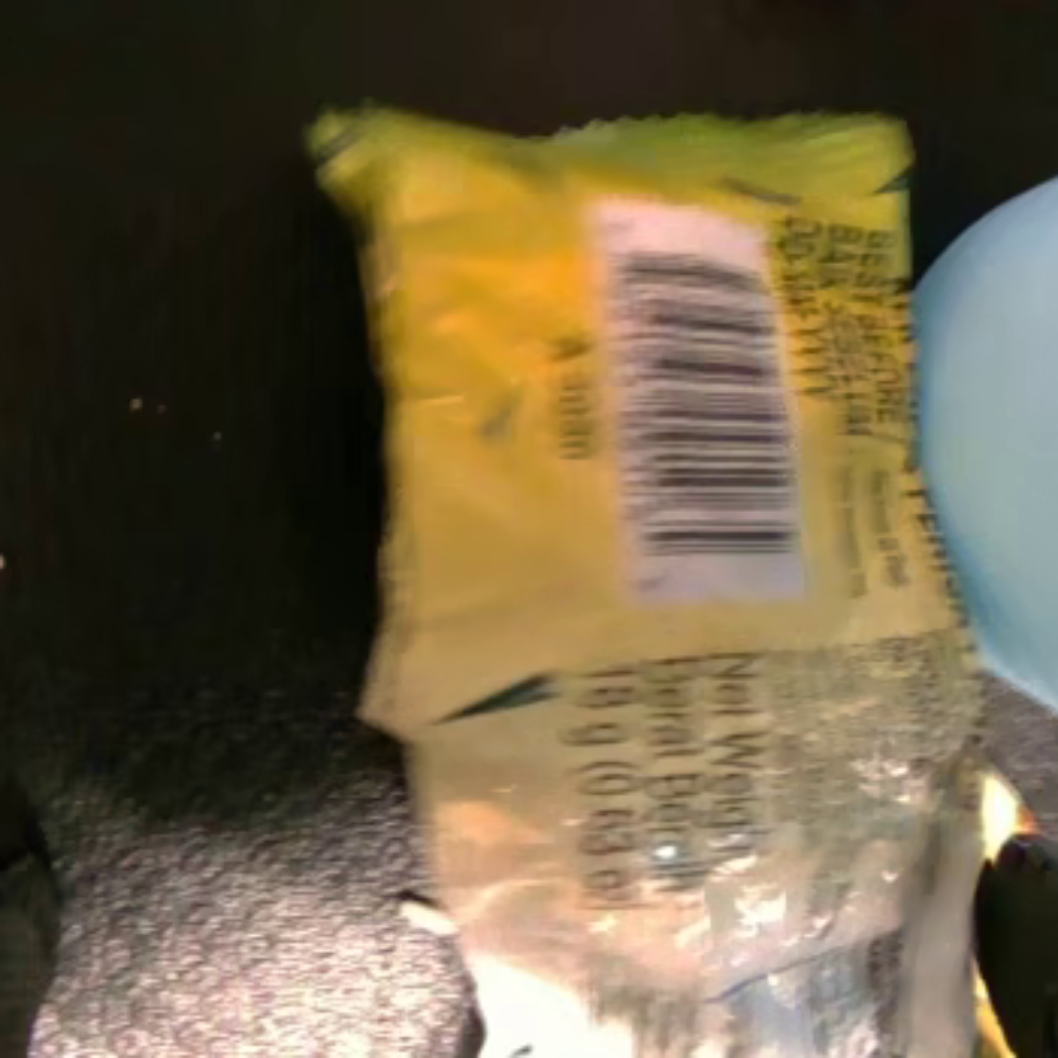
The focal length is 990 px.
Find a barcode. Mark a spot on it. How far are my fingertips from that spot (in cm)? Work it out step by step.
Where the fingertips would meet: at (508, 893), depth ≈ 9.5 cm
Barcode: at (708, 488), depth ≈ 8.1 cm
Forward = object depth - fingertip depth = 8.1 - 9.5 = -1.4 cm
Right of the fingertips ≈ 1.7 cm
Down from the fingertips ≈ -3.9 cm
Distance = sqrt(forward^2 + right^2 + down^2) = sqrt((-1.4)^2 + 1.7^2 + (-3.9)^2) = 4.5 cm
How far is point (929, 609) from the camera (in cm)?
8.9
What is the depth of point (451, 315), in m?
0.076
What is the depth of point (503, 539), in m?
0.077
